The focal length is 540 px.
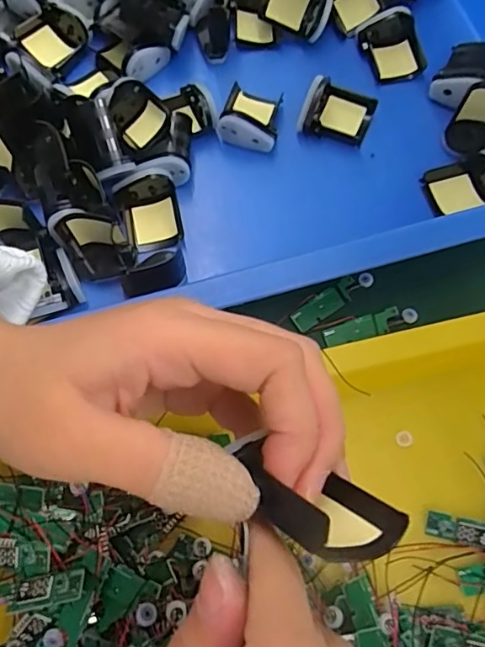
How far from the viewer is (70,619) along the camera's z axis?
224 millimetres

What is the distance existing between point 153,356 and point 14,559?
144 millimetres

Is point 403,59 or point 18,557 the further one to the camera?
point 403,59

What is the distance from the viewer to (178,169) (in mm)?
310

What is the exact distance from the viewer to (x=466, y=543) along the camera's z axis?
0.862 ft

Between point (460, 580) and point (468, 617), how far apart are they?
15mm

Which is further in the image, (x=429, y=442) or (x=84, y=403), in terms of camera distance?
(x=429, y=442)

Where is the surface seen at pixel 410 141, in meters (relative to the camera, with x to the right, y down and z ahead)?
(0.105, -0.115, 0.337)

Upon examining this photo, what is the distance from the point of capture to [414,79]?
348 mm

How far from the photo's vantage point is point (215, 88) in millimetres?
358

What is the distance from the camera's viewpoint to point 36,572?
0.748 feet

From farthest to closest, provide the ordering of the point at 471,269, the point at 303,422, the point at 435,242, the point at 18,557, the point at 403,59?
the point at 403,59
the point at 471,269
the point at 435,242
the point at 18,557
the point at 303,422

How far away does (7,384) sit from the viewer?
0.514 ft

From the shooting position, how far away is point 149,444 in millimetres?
137

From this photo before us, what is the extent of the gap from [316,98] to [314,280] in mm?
127

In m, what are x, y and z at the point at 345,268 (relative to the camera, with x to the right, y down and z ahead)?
(0.052, -0.028, 0.271)

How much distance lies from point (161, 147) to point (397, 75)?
0.167m

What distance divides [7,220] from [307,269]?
0.536 feet

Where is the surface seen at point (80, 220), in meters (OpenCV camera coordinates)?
(-0.085, -0.054, 0.277)

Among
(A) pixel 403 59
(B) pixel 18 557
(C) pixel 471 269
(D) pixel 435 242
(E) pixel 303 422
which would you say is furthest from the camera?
(A) pixel 403 59

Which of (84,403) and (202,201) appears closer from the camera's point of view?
(84,403)

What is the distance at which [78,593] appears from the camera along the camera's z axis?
0.219 m
